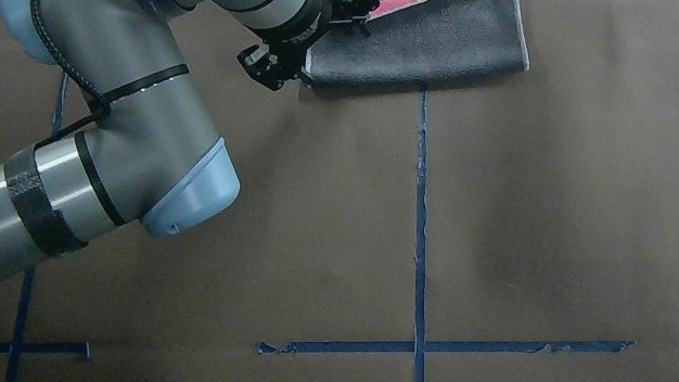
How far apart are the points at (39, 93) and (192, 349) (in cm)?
33.8
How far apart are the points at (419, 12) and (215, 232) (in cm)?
32.9
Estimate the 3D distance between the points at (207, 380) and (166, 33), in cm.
37.6
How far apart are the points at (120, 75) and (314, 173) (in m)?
0.316
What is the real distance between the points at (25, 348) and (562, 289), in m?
0.539
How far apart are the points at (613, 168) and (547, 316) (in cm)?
17.2
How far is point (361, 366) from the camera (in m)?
0.749
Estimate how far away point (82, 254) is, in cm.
78.8
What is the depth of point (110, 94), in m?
0.533
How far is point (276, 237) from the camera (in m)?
0.792
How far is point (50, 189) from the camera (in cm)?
51.6
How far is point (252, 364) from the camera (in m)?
0.752
